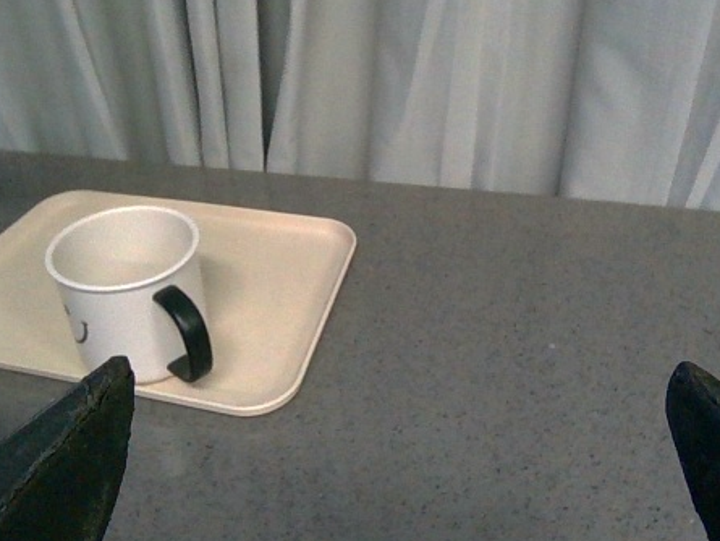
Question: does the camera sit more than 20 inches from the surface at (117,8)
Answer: Yes

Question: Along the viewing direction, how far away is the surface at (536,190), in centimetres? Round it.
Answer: Around 67 centimetres.

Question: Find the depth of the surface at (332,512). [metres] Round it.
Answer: It's about 0.36 metres away.

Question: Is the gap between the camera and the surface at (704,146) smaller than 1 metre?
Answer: Yes

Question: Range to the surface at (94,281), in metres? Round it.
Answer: That's 0.44 metres.

